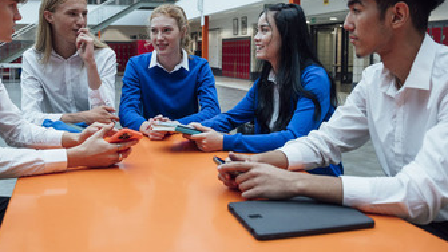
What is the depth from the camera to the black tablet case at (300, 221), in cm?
95.3
